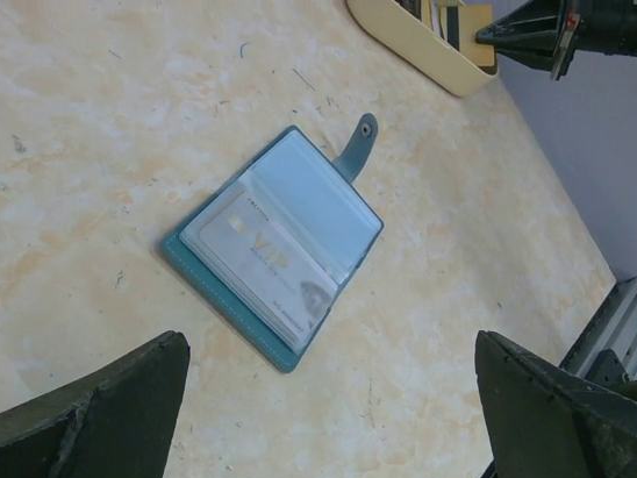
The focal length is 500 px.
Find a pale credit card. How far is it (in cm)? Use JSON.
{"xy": [267, 262], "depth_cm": 30.0}
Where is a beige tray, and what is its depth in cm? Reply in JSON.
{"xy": [387, 22], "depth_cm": 47.2}
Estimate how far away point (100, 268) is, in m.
0.251
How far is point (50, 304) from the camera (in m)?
0.230
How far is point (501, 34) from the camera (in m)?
0.515
